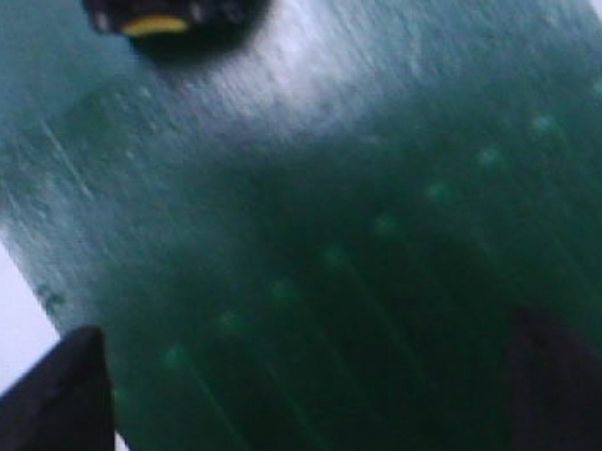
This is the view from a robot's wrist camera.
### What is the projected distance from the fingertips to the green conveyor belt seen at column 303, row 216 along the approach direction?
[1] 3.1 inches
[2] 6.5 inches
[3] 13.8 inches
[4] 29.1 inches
1

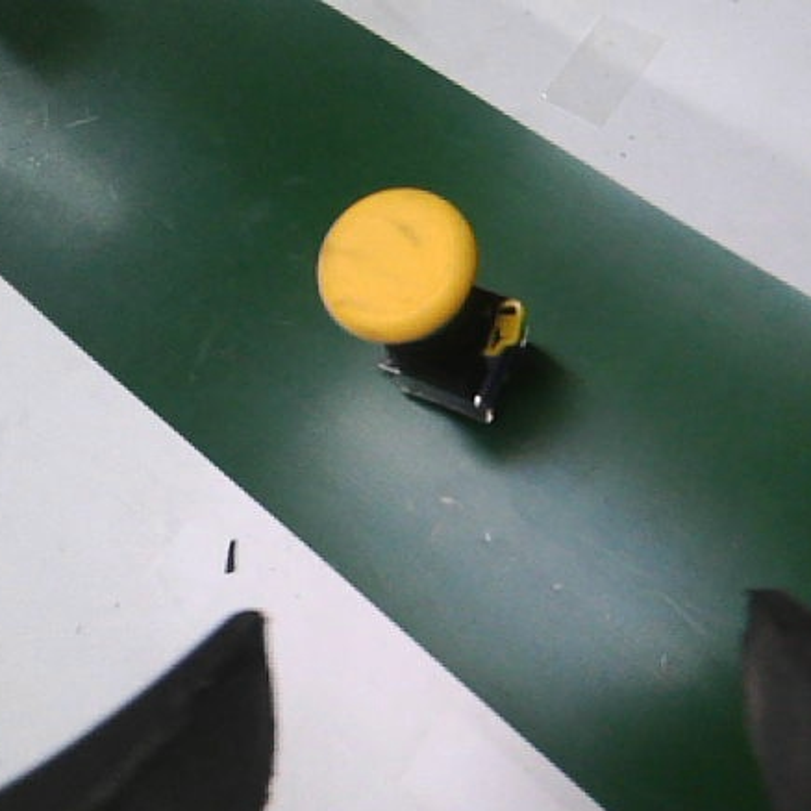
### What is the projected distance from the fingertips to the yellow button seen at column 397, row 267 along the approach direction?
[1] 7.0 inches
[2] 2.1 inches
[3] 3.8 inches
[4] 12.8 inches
3

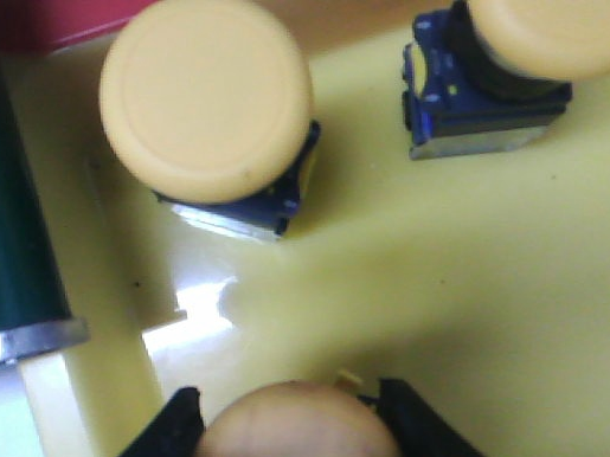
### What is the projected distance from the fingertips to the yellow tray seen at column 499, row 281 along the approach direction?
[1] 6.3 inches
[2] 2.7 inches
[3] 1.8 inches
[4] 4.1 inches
2

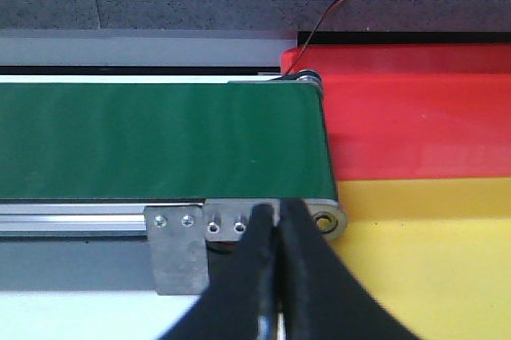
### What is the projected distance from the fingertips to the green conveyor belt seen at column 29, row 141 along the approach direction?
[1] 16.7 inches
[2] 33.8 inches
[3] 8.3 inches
3

